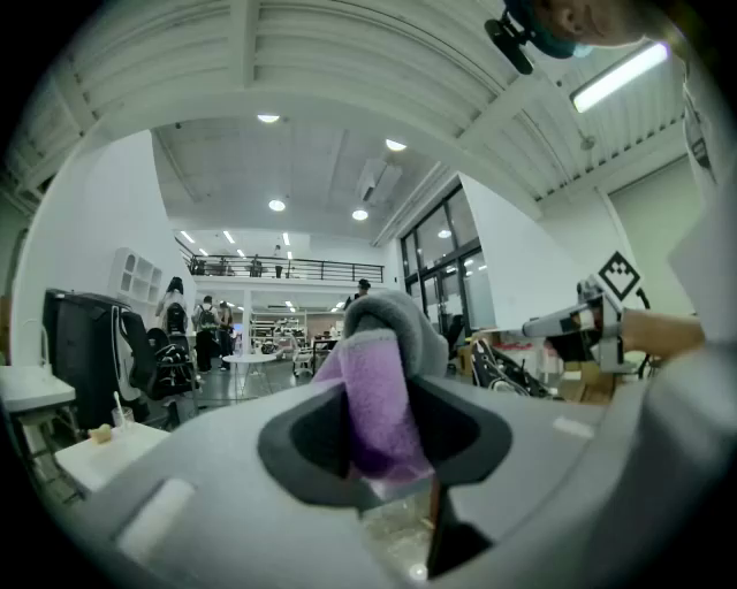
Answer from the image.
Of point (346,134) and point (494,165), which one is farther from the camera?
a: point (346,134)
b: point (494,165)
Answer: a: point (346,134)
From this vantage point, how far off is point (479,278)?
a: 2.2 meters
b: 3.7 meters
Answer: b: 3.7 meters
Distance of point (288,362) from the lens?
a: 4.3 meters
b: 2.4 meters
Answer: a: 4.3 meters
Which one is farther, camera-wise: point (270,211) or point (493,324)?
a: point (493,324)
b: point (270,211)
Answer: b: point (270,211)
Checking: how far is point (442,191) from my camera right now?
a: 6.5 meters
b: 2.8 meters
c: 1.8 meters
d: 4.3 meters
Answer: d: 4.3 meters
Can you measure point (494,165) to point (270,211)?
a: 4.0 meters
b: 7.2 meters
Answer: b: 7.2 meters
